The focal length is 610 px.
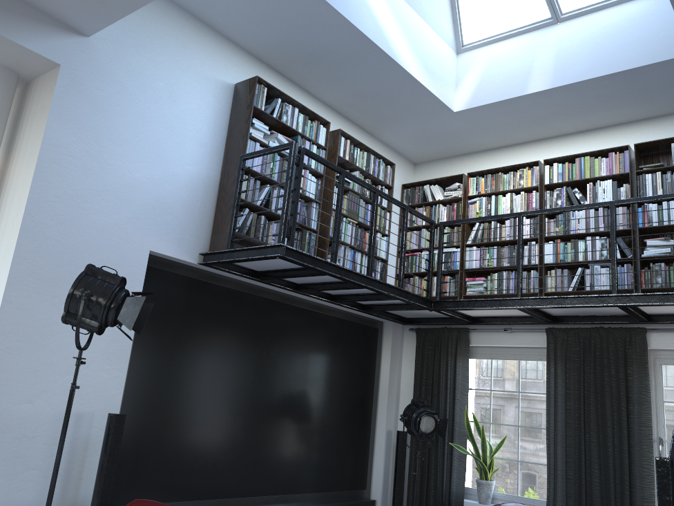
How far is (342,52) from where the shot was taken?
5570 mm

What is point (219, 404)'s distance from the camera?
5307mm

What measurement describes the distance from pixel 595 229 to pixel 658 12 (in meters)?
2.04

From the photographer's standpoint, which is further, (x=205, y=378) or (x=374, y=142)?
(x=374, y=142)

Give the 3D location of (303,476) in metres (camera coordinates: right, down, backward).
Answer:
(-0.33, 2.17, -6.04)

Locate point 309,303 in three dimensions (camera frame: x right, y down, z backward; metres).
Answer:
(-0.28, 0.51, -6.30)

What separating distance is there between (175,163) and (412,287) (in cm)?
333

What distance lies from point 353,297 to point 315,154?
1.79m

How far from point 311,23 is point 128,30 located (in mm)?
1492

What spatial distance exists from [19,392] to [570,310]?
468 centimetres

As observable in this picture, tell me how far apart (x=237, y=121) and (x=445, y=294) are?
3054 mm

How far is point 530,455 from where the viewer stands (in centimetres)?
629

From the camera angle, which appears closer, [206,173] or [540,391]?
[206,173]

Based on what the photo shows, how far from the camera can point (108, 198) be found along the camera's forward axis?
14.7 ft

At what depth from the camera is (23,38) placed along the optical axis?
408 cm

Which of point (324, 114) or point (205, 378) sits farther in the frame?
point (324, 114)

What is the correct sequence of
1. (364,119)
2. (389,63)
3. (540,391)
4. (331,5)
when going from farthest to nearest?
(364,119)
(540,391)
(389,63)
(331,5)

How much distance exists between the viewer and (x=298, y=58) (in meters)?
5.73

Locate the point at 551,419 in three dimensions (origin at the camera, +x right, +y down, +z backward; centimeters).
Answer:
(209, 162, -601)

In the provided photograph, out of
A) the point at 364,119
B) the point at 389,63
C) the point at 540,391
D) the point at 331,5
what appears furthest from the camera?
the point at 364,119

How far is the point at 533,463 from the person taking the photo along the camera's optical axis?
20.4ft

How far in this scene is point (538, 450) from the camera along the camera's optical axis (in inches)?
246

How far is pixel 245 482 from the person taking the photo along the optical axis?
5.47 meters
